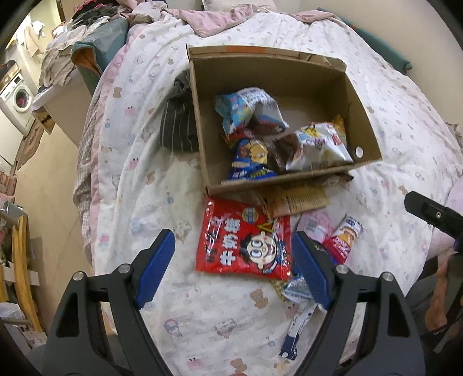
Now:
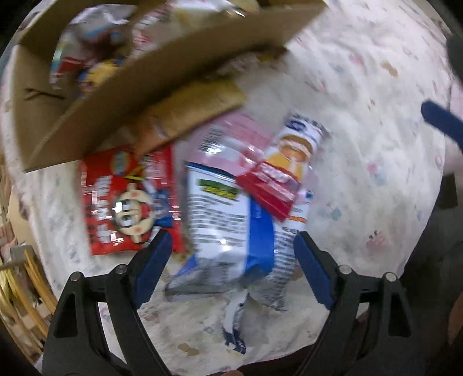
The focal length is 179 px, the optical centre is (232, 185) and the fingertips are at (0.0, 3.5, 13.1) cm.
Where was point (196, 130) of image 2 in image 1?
[303, 213]
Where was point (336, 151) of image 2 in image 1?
[364, 239]
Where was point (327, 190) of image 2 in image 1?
[358, 259]
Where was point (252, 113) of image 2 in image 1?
[329, 212]
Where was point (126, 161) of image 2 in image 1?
[256, 215]
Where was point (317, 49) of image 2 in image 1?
[365, 176]
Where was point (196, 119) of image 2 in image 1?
[307, 208]
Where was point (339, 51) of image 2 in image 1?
[376, 177]
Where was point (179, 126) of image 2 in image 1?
[298, 209]
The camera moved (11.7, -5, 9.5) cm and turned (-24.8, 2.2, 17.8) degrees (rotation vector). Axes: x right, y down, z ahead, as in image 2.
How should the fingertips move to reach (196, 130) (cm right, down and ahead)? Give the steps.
In image 1: (303, 213)
Lens distortion: too large to triangulate
Depth ≈ 14.7 cm
Right of the camera ≈ -3.2 cm
Down from the camera ≈ -4.8 cm
From the fingertips = (right, down, depth) - fingertips = (-3.2, -4.8, 14.7) - (0.0, 3.5, 13.1) = (-3.2, -8.3, 1.6) cm
Between the fingers? no
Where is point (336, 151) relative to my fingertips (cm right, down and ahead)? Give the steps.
In image 1: (364, 239)
Lens distortion: too large to triangulate
Depth ≈ 13.9 cm
Right of the camera ≈ 9.3 cm
Down from the camera ≈ -3.1 cm
From the fingertips = (right, down, depth) - fingertips = (9.3, -3.1, 13.9) - (0.0, 3.5, 13.1) = (9.3, -6.6, 0.8) cm
Between the fingers? no
